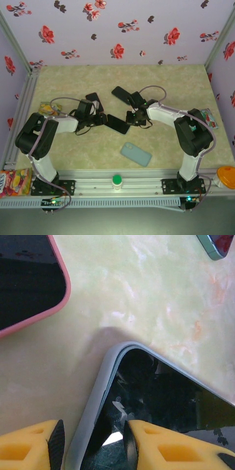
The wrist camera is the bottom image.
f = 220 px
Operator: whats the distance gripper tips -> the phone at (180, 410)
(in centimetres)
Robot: 6.5 centimeters, roughly.
